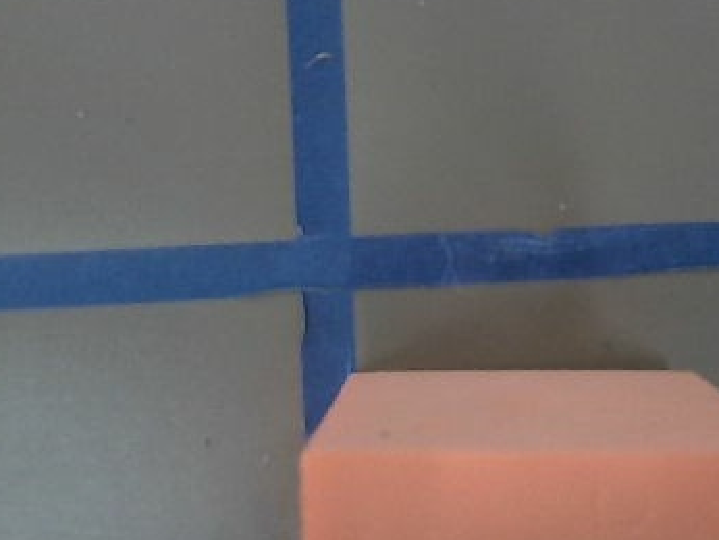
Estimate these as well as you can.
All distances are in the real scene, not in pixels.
As the crow flies, point [557, 173] to point [194, 69] is 69 mm.
As the crow flies, point [219, 148] to point [533, 447] is 88 mm.
As the crow flies, point [196, 441] to point [181, 117] is 60 mm.
Seen from the camera, point [533, 447] lies at a depth of 121 mm.
Point [11, 84] is at a depth of 181 mm.
Looking through the camera, point [196, 441] is about 184 mm away.
Point [194, 69] appears at a camera distance of 179 mm.
